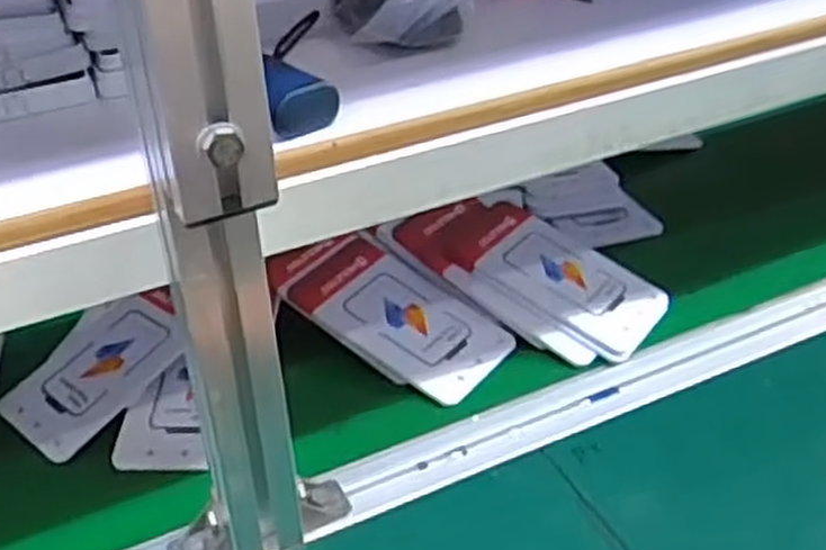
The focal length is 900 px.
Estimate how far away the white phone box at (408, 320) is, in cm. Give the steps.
Edge pixels: (295, 250), (485, 378)
Physical size ≈ 17.2 cm
Apparent size = √((485 - 295)² + (378 - 250)²) = 229 px
Distance = focal length × physical size / apparent size = 900 × 17.2 / 229 = 67.6 cm
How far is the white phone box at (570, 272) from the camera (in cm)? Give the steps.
Edge pixels: (454, 215), (646, 338)
Physical size ≈ 17.8 cm
Apparent size = √((646 - 454)² + (338 - 215)²) = 228 px
Distance = focal length × physical size / apparent size = 900 × 17.8 / 228 = 70.3 cm
